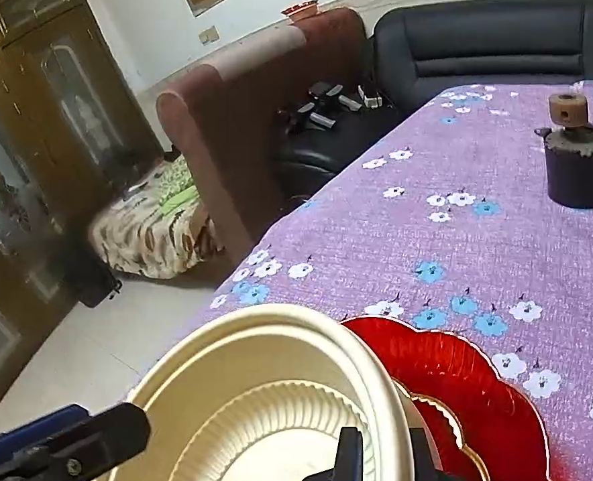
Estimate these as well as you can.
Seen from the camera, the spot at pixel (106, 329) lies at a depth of 2.2 m.
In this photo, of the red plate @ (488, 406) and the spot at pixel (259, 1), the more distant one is the spot at pixel (259, 1).
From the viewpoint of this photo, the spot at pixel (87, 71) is 2.7 m away.
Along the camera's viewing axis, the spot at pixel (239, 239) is 1.5 m out.
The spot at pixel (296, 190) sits 1.4 m from the camera.
